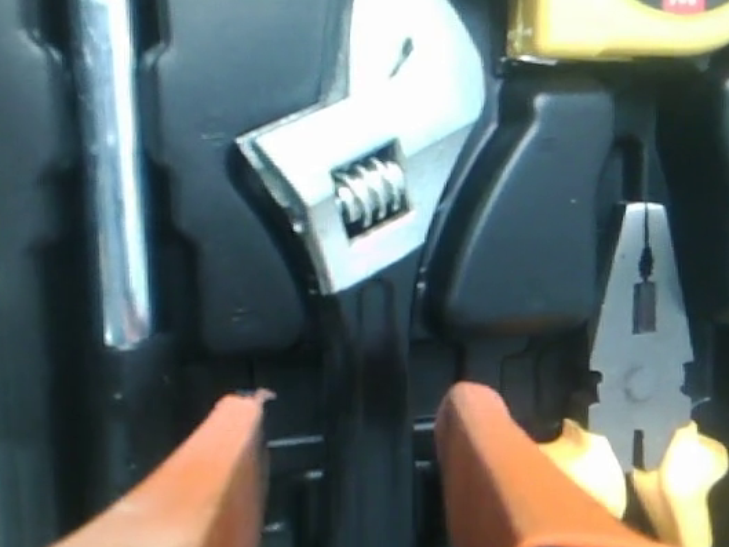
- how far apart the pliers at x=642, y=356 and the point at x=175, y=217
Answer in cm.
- 11 cm
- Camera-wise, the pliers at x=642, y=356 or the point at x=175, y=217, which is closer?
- the point at x=175, y=217
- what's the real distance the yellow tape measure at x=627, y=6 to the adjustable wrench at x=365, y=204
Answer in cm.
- 6 cm
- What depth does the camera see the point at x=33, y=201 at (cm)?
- 12 cm
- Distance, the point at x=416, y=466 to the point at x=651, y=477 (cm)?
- 6 cm
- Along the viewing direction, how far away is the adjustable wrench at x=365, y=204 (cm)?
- 13 cm
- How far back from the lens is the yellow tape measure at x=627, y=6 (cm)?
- 13 cm
